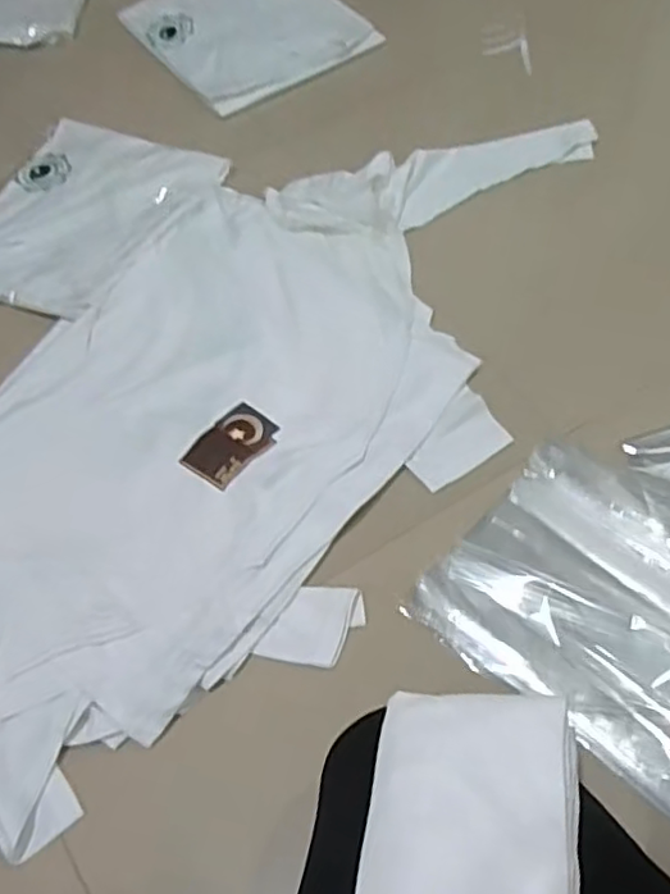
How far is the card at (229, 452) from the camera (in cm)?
78.4
